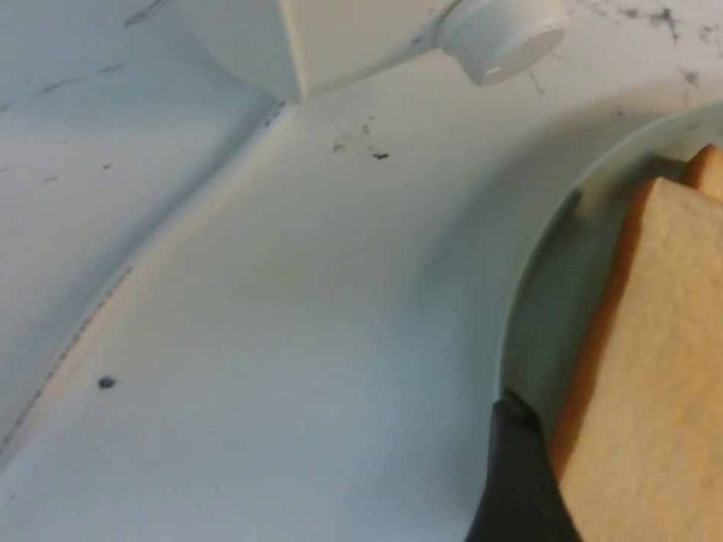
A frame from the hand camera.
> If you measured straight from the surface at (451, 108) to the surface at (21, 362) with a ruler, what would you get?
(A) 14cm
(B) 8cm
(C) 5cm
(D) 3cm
(A) 14cm
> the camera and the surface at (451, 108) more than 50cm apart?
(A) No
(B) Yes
(A) No
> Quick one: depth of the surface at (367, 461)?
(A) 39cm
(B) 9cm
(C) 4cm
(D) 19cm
(D) 19cm
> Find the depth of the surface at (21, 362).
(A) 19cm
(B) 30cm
(A) 19cm
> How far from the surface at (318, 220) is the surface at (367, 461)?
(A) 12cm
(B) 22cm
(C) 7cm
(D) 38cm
(C) 7cm
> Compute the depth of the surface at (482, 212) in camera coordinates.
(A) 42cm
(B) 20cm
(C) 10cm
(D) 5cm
(B) 20cm
